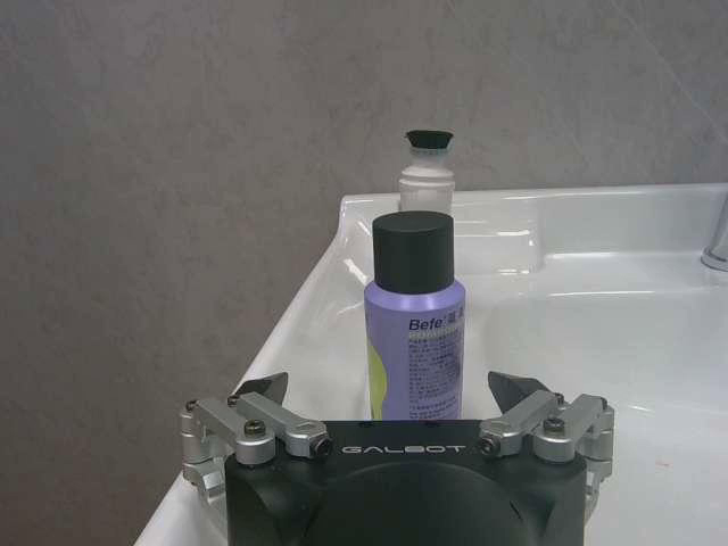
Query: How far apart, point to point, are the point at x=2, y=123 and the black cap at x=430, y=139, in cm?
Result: 56.7 cm
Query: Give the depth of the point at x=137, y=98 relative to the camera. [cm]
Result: 52.4 cm
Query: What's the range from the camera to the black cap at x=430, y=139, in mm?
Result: 304 mm
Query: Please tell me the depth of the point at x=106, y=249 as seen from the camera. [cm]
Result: 60.7 cm
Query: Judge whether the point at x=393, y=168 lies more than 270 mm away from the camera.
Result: yes
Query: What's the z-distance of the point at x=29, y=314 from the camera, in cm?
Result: 66.5 cm
